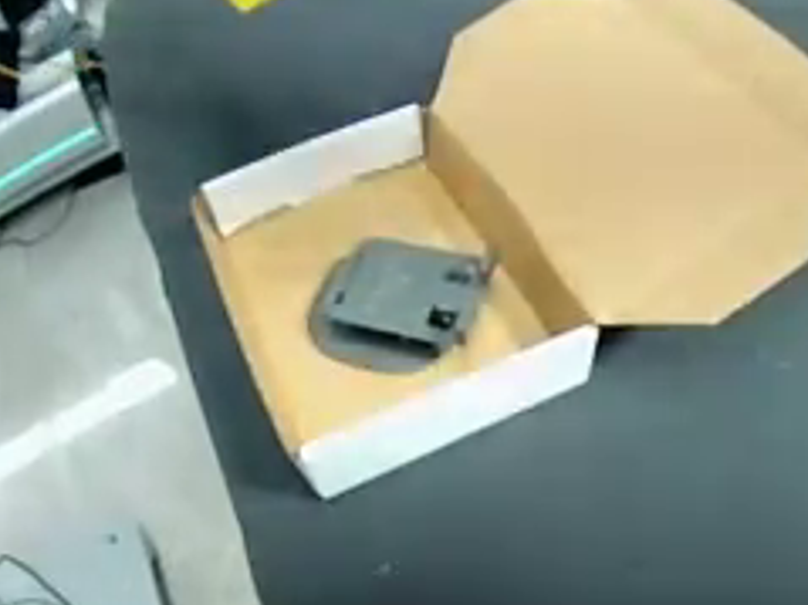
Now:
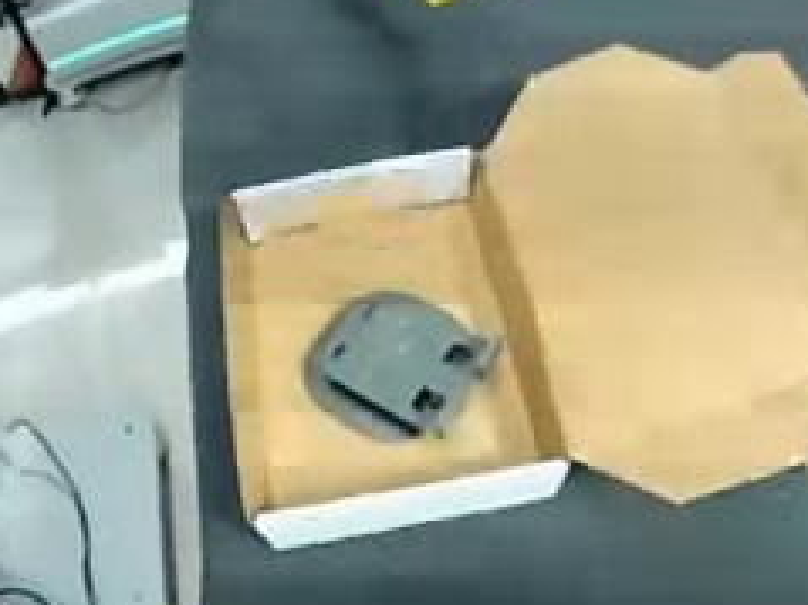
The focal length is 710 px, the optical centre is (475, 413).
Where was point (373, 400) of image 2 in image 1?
[386, 329]
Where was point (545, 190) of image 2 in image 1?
[498, 116]
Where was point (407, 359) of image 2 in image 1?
[409, 289]
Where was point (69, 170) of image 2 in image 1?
out of view
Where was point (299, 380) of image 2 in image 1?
[306, 340]
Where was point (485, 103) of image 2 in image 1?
[416, 72]
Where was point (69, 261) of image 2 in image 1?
[16, 404]
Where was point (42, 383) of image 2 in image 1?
[16, 525]
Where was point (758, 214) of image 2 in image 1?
[696, 85]
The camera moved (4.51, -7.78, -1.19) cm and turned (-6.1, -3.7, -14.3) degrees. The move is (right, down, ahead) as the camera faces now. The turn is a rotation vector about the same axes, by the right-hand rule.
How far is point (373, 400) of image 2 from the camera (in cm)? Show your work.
In image 1: (386, 329)
Lens distortion: small
Without the rotation = (386, 329) rotated by (6.1, 3.7, 14.3) degrees = (464, 238)
Shift in y = 238 - 400 = -162 px
Pixels from centre = 238 - 413 = -175 px
Depth = (focal length * move down - pixels from centre * move ahead) / shift = (710 * (-7.78) - (-175) * (-1.19)) / (-162) = (-5523.8 - 208.25) / (-162) = -5732.05 / (-162) = 35.4 cm
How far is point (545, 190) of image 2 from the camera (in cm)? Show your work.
In image 1: (498, 116)
Lens distortion: too large to triangulate
Depth ≈ 37.1 cm
